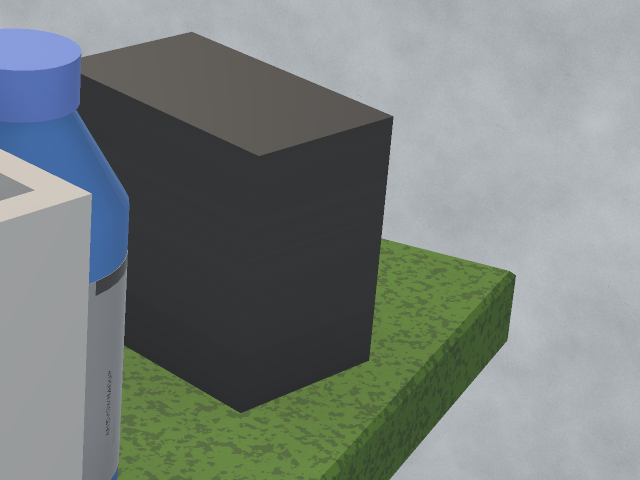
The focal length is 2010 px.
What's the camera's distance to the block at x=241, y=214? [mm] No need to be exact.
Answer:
The camera is 566 millimeters from the block at x=241, y=214.
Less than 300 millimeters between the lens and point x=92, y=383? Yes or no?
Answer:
no
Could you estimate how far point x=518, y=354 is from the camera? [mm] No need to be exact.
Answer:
About 1038 millimeters.
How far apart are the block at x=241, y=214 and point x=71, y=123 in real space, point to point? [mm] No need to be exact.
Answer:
Approximately 93 millimeters.
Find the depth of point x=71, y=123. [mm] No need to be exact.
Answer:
It's about 484 millimeters away.
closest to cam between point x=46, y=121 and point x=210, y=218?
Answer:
The nearer one is point x=46, y=121.
